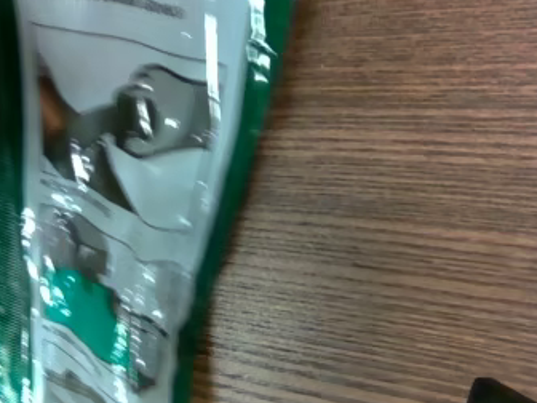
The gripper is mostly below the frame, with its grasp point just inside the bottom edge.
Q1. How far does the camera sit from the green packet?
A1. 123 mm.

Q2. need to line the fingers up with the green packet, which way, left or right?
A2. Left.

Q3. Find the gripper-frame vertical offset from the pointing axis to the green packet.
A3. 56 mm up.

